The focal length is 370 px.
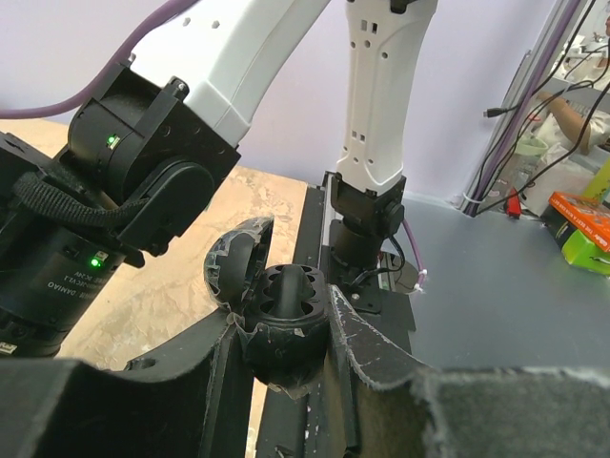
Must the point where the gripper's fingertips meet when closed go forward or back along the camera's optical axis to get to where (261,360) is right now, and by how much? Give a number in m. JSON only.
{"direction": "back", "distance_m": 0.052}

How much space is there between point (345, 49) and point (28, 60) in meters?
0.60

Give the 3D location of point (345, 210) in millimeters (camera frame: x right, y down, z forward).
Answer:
(43, -27, 463)

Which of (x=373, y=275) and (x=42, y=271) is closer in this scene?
(x=42, y=271)

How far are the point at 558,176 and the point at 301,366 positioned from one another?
86.8cm

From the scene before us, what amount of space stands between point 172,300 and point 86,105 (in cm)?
26.1

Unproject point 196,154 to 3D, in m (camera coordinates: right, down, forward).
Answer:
(-0.061, -0.041, 0.197)

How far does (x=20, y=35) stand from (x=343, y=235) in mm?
711

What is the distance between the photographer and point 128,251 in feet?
0.68

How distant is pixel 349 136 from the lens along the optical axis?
1.288ft

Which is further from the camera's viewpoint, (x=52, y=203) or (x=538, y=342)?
(x=538, y=342)

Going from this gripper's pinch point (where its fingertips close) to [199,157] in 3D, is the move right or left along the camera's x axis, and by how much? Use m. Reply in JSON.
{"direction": "left", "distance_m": 0.052}

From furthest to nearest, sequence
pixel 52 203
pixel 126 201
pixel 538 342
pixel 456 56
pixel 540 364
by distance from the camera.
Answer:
pixel 456 56 → pixel 538 342 → pixel 540 364 → pixel 126 201 → pixel 52 203

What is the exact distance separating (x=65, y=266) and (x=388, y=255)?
44.7 centimetres

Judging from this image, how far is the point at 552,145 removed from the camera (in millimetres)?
763

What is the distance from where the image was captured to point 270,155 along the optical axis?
0.77 m

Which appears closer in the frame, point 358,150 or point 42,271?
point 42,271

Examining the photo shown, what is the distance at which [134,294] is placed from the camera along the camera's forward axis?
40.8 cm

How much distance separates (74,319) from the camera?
0.20m

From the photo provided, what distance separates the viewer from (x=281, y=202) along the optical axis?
0.65m

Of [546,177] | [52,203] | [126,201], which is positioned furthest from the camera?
[546,177]

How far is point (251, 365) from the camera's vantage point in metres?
0.10

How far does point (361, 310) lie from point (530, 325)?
0.25 meters

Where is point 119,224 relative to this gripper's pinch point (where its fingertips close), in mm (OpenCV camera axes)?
(-83, -28, 28)

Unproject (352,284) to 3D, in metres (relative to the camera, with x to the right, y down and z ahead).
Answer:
(0.052, 0.067, 0.474)

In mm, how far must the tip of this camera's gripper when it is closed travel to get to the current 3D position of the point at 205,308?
293

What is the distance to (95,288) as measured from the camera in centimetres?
19.7
